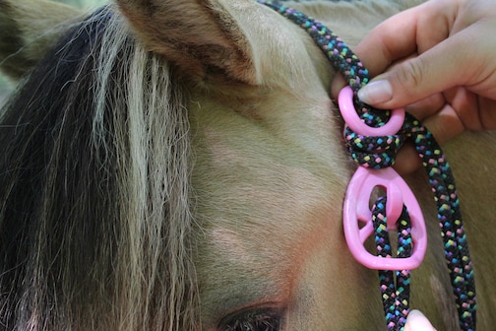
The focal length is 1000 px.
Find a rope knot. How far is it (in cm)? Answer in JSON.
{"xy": [373, 149], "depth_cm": 49.4}
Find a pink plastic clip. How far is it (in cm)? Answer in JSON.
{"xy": [392, 192], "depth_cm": 49.3}
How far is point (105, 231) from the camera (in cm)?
45.0
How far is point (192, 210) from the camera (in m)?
0.463
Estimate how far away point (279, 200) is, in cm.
47.0
